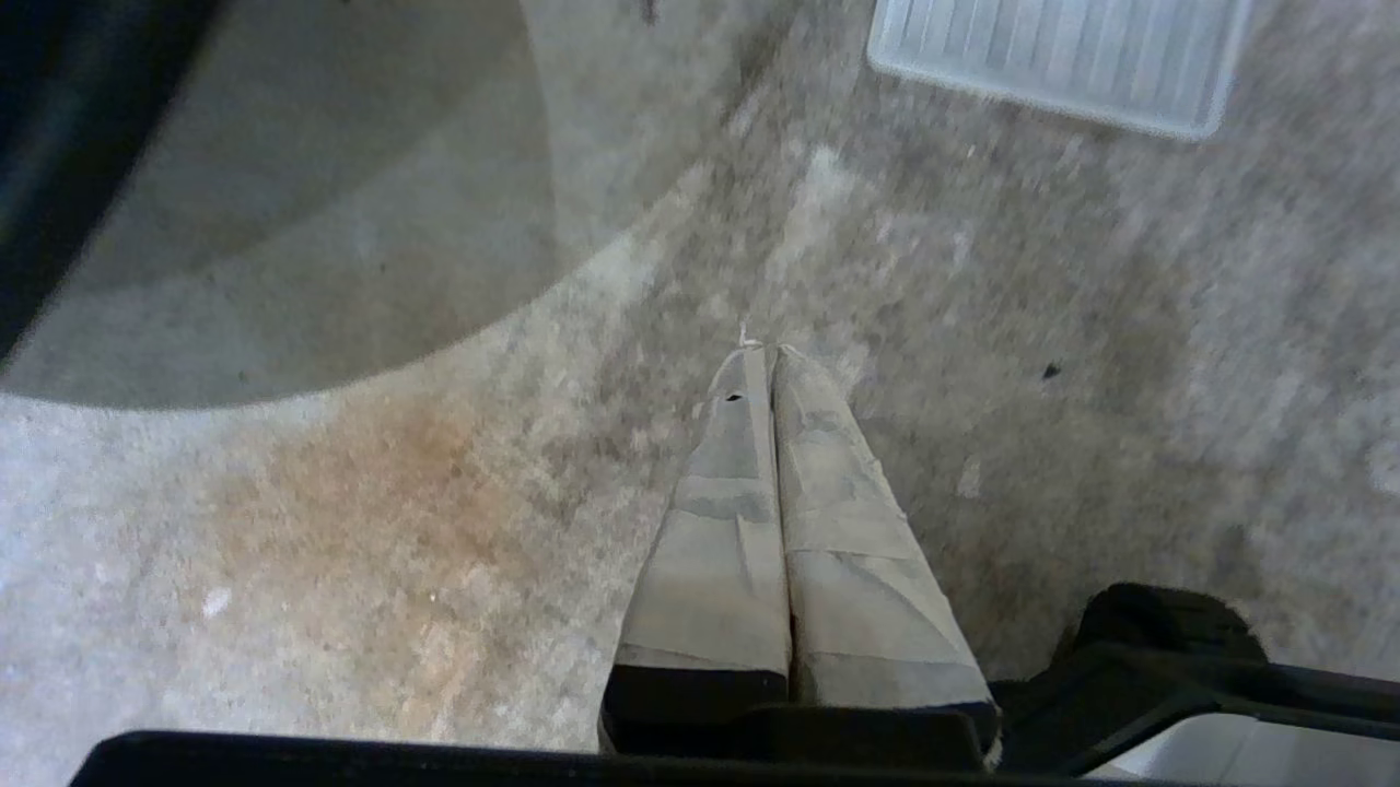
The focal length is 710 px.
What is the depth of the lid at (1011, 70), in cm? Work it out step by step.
Physical span ≈ 27.4 cm
Edges: (878, 70), (1235, 70)
Apparent span = 1235 − 878 = 357 px
Distance from the camera = focal length × physical span ÷ apparent span = 710 × 27.4 ÷ 357 = 54.5 cm
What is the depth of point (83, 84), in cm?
11.7
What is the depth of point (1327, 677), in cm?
36.0
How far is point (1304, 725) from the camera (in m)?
0.314
